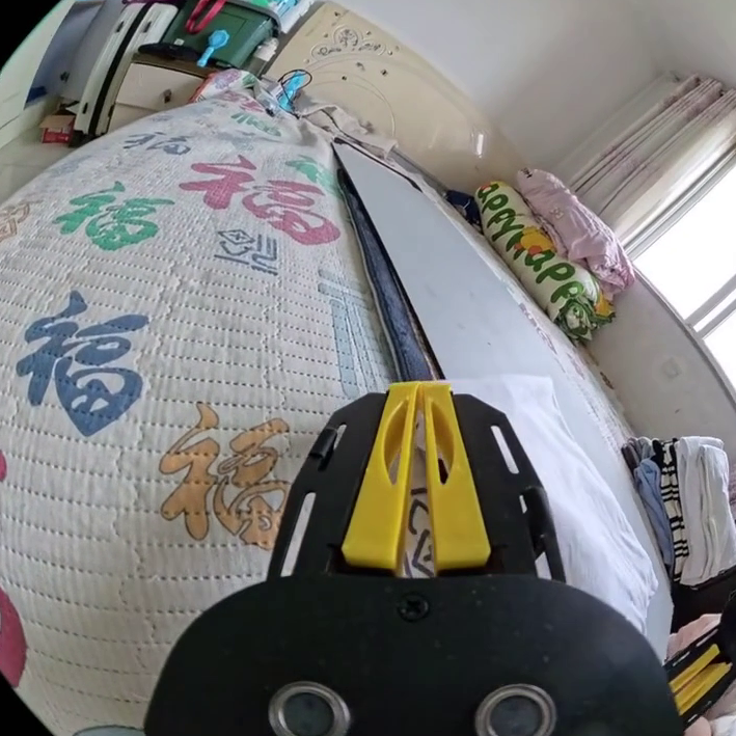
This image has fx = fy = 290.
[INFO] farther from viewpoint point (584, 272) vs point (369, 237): Point (584, 272)
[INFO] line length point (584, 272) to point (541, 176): 0.87 m
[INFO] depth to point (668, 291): 1.44 m
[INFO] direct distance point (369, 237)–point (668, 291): 2.54 m
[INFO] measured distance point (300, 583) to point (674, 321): 2.37 m
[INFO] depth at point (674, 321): 1.22 m
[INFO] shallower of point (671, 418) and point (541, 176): Point (671, 418)
